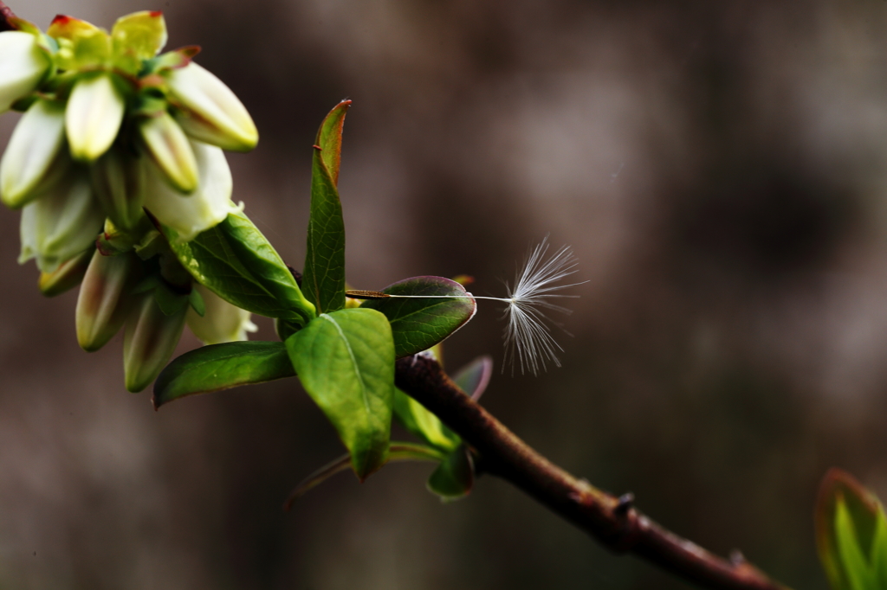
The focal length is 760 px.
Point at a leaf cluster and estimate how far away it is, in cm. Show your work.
Pixel: (327, 334)
Endpoints: (221, 224), (473, 476)
Size in pixels = √((473 − 221)² + (476 − 224)²) = 356 px
Physical size ≈ 2.8 cm
Depth = focal length × physical size ÷ size in pixels = 760 × 2.8 ÷ 356 = 6.0 cm
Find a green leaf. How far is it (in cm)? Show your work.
Pixel: (326, 219)
Endpoints: (323, 311), (330, 111)
Size in pixels = √((330 − 323)² + (311 − 111)²) = 200 px
Physical size ≈ 1.6 cm
Depth = focal length × physical size ÷ size in pixels = 760 × 1.6 ÷ 200 = 6.1 cm
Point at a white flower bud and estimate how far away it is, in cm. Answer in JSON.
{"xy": [197, 202], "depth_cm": 5.4}
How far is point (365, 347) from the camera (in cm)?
5.7
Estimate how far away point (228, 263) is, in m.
0.061
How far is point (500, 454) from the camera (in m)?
0.074
